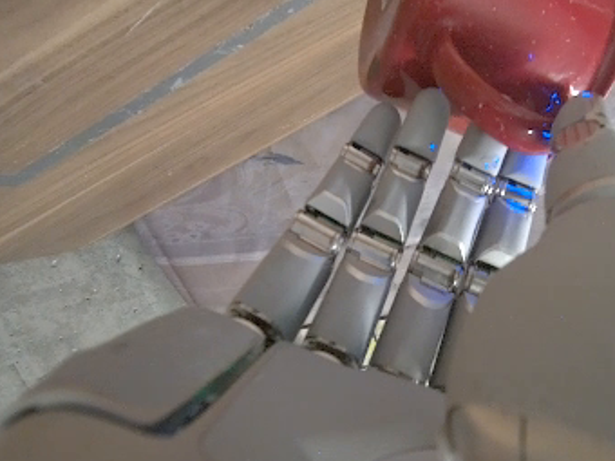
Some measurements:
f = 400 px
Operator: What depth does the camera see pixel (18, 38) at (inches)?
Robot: Maybe 9.9in.
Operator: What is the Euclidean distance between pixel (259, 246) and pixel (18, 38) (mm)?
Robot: Estimated: 394mm.
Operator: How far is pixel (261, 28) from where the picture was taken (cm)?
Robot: Maybe 31.3cm.
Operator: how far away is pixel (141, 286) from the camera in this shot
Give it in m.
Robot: About 0.776m from the camera.
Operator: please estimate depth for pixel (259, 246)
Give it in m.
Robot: The camera is 0.623m from pixel (259, 246).
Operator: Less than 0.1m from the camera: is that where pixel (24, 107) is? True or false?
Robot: False.
